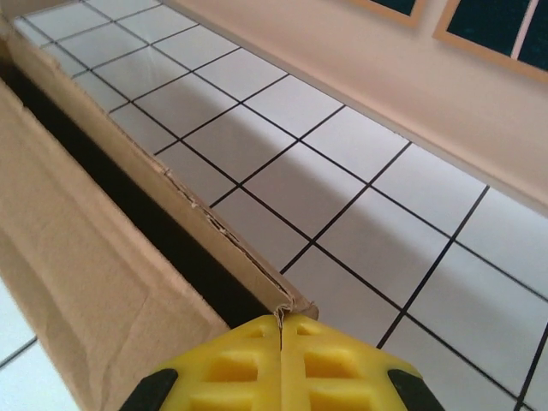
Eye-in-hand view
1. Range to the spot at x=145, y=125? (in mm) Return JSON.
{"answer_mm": 407}
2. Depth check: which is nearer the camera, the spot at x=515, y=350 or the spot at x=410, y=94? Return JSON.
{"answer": "spot at x=515, y=350"}
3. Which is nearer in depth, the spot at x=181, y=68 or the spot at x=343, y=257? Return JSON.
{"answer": "spot at x=343, y=257"}
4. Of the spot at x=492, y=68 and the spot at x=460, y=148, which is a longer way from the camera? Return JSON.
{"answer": "spot at x=460, y=148"}
